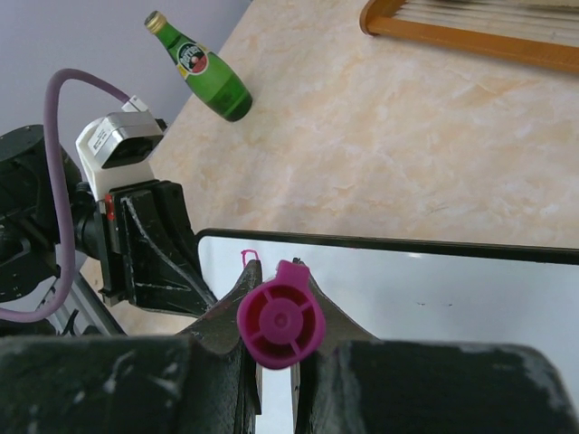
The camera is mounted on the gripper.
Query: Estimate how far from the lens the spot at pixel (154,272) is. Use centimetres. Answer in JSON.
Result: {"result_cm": 29.7}
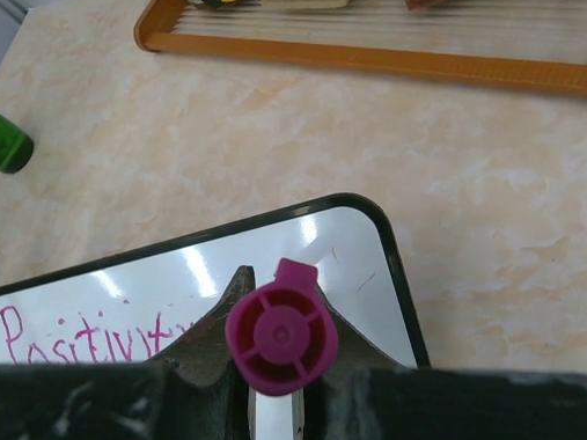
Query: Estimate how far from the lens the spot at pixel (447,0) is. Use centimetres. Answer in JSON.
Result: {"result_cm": 39.5}
